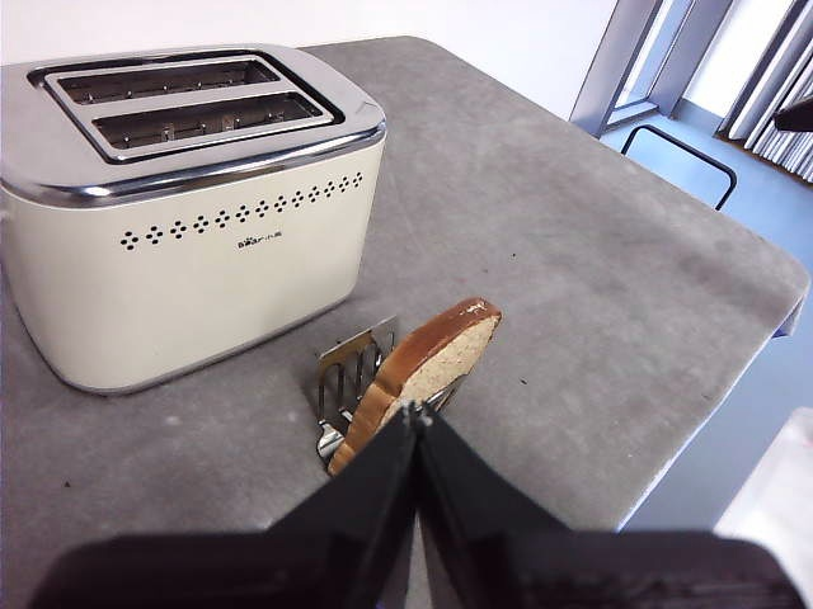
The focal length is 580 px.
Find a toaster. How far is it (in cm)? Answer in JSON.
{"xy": [191, 187], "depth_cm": 32.0}
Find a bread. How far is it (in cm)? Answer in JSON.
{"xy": [441, 352], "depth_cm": 32.5}
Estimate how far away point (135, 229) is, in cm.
31.5
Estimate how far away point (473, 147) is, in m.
0.81
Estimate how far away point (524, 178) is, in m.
0.79
